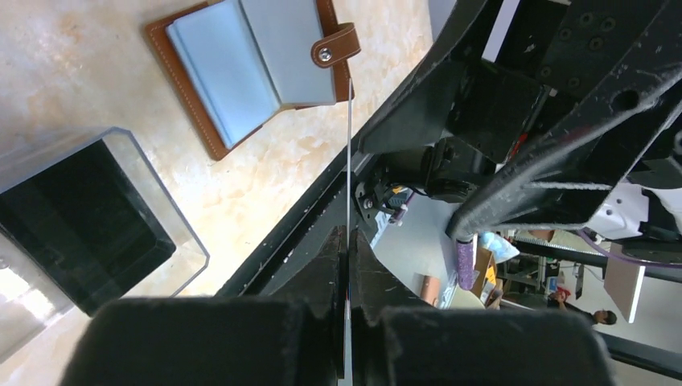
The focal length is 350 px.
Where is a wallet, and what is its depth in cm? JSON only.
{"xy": [254, 54], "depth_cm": 28.5}
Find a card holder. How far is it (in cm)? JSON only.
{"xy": [337, 46], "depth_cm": 26.6}
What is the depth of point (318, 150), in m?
0.388
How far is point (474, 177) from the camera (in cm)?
41.8
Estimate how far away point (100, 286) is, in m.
0.188
